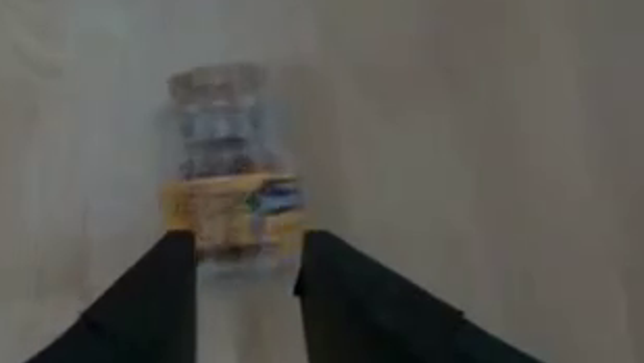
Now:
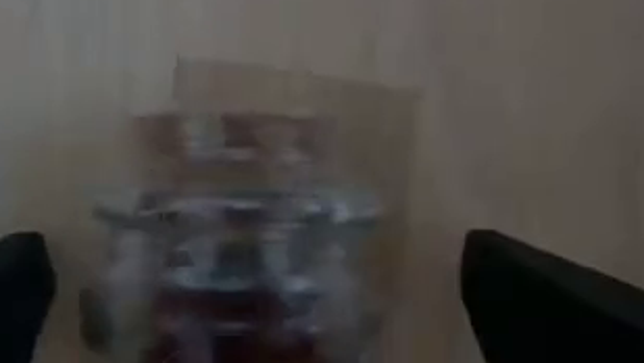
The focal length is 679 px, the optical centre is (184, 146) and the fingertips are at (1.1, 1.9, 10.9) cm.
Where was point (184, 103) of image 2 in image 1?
[193, 68]
